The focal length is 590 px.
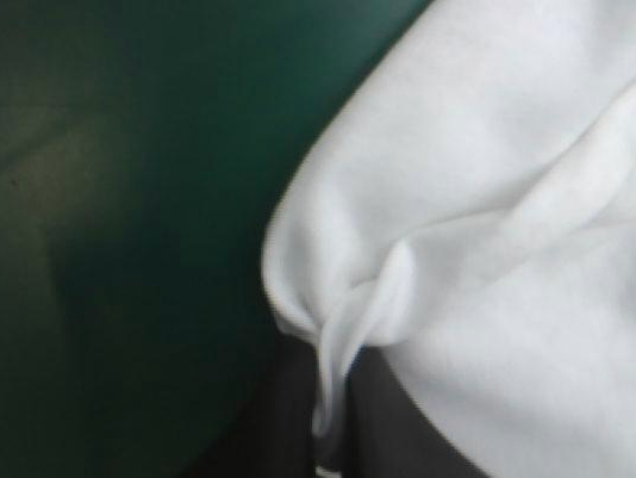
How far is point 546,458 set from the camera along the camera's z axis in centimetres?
12.9

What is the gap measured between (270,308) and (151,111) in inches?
1.72

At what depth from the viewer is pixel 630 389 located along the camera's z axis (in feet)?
0.41

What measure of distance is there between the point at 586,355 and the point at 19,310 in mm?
115

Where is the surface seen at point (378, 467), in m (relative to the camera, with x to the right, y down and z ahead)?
(0.007, 0.028, 0.072)

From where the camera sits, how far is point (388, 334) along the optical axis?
4.54 inches

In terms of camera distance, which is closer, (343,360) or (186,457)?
(343,360)

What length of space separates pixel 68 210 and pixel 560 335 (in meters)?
0.10

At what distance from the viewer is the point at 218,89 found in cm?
10.3

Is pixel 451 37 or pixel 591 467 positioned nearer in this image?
pixel 451 37

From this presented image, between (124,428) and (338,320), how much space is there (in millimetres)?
54

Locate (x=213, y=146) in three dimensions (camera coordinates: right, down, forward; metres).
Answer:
(-0.019, -0.017, 0.106)

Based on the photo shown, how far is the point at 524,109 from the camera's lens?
10.8 cm

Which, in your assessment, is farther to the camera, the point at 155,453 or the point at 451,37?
the point at 155,453

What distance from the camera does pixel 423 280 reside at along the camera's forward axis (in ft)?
0.37

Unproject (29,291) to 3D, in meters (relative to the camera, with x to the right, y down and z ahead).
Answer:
(-0.056, 0.010, 0.116)

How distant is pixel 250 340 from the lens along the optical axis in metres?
0.12

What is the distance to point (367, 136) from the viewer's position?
0.349 feet

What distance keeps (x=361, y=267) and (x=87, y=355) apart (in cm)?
5.8

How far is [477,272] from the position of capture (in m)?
0.11

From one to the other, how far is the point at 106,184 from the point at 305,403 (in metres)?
0.05
